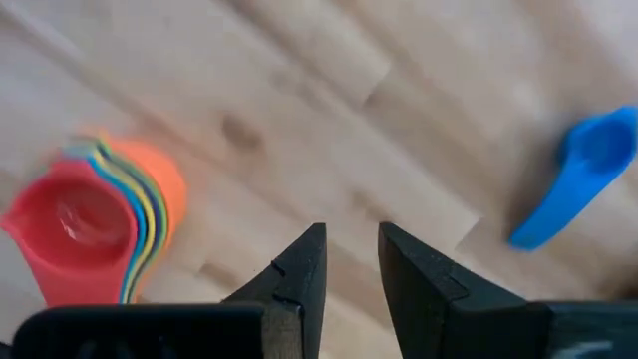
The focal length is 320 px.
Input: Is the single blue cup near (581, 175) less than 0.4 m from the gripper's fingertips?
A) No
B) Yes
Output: B) Yes
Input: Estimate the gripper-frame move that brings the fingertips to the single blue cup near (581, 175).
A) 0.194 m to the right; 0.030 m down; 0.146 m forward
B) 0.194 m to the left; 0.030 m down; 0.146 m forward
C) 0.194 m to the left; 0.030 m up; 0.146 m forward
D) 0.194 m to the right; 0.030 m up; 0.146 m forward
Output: A) 0.194 m to the right; 0.030 m down; 0.146 m forward
